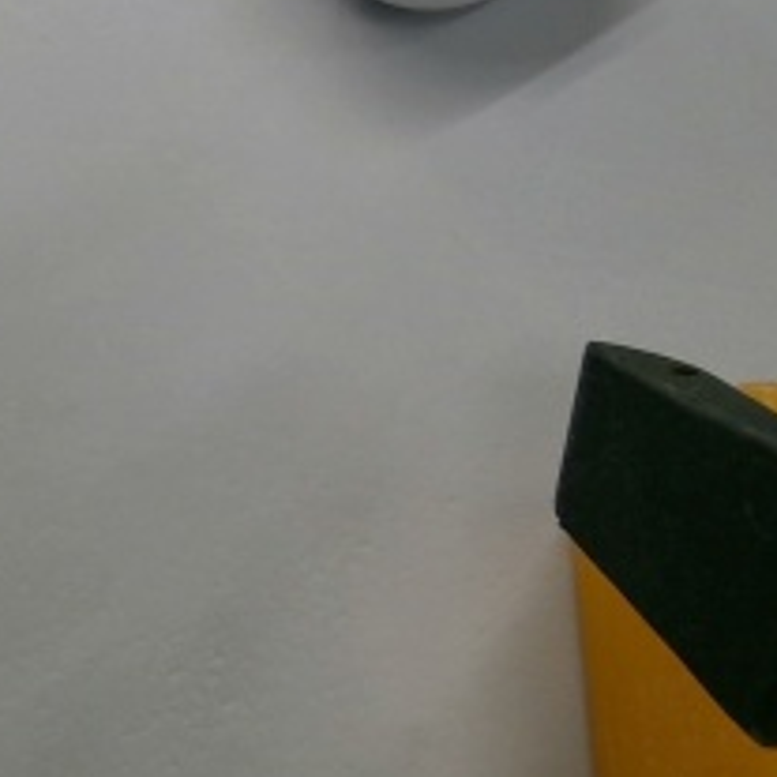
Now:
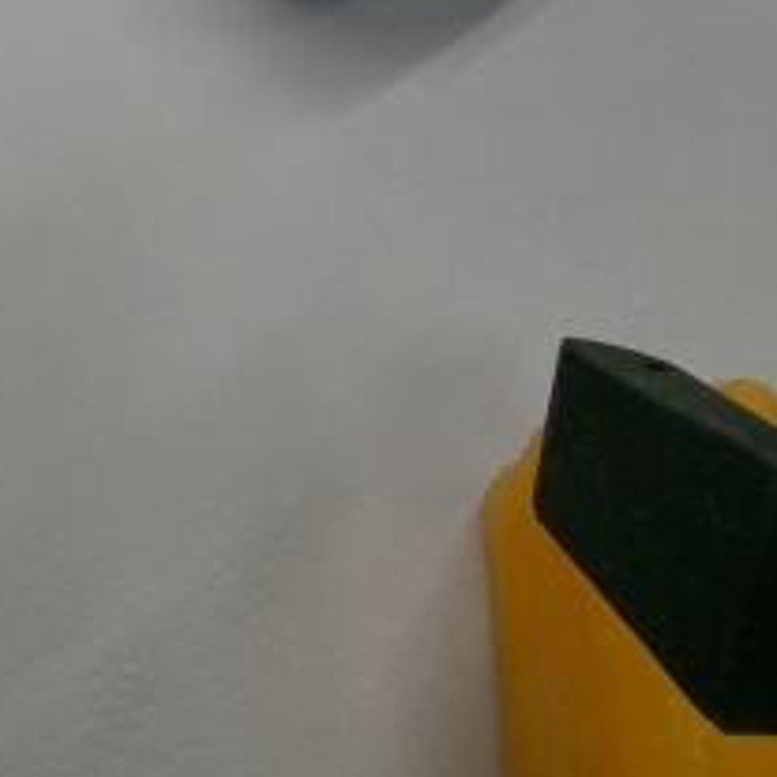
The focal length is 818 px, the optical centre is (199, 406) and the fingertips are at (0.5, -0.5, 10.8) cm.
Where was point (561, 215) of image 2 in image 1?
[638, 245]
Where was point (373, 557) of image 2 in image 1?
[459, 566]
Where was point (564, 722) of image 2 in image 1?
[684, 732]
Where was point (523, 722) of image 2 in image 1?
[627, 733]
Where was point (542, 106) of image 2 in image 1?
[623, 141]
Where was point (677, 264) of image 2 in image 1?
[753, 298]
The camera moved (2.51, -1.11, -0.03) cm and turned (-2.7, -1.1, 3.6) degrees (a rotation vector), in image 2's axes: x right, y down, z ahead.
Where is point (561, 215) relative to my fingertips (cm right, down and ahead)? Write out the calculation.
Same point in image 1: (638, 245)
Lens distortion: small
With the camera's turn undone = (638, 245) rotated by (2.7, 1.1, -3.6) degrees = (651, 174)
Disparity in x = 651 − 561 = 90 px
Pixels from centre = 651 − 199 = 452 px
Depth = (focal length × move right − pixels from centre × move ahead) ÷ disparity = (818 × 2.51 − 452 × (-0.03)) ÷ 90 = (2053.18 − (-13.56)) ÷ 90 = 2066.74 ÷ 90 = 23.0 cm
Right of the camera = (x − centre x) × depth ÷ focal length = (561 − 199) × 23.0 ÷ 818 = 10.2 cm
Down from the camera = (y − centre y) × depth ÷ focal length = (215 − 406) × 23.0 ÷ 818 = -5.4 cm
From the fingertips = (right, down, depth) − fingertips = (10.2, -5.4, 23.0) − (0.5, -0.5, 10.8) = (9.7, -4.9, 12.2) cm
Is that point where the fingertips would close? no
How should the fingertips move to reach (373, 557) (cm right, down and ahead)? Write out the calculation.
Same point in image 1: (459, 566)
Lens distortion: small
With the camera's turn undone = (459, 566) rotated by (2.7, 1.1, -3.6) degrees = (483, 510)
Disparity in x = 483 − 373 = 110 px
Pixels from centre = 483 − 199 = 284 px
Depth = (focal length × move right − pixels from centre × move ahead) ÷ disparity = (818 × 2.51 − 284 × (-0.03)) ÷ 110 = (2053.18 − (-8.52)) ÷ 110 = 2061.7 ÷ 110 = 18.7 cm
Right of the camera = (x − centre x) × depth ÷ focal length = (373 − 199) × 18.7 ÷ 818 = 4.0 cm
Down from the camera = (y − centre y) × depth ÷ focal length = (557 − 406) × 18.7 ÷ 818 = 3.5 cm
From the fingertips = (right, down, depth) − fingertips = (4.0, 3.5, 18.7) − (0.5, -0.5, 10.8) = (3.5, 4.0, 7.9) cm
Is that point where the fingertips would close? no
